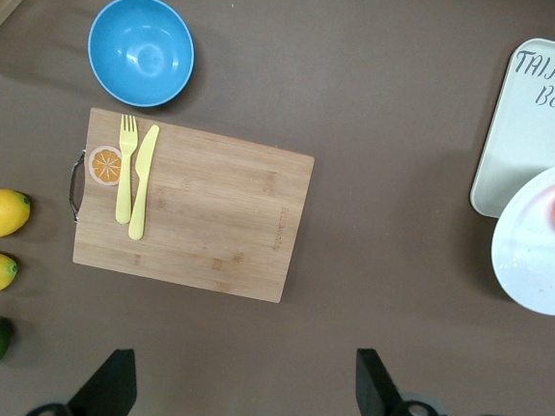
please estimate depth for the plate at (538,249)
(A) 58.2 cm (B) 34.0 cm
A
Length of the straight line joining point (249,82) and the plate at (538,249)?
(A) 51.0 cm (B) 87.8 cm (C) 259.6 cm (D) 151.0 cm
A
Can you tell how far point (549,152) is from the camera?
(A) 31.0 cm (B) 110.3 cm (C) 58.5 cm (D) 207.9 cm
C
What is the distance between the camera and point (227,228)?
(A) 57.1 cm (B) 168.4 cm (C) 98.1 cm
A
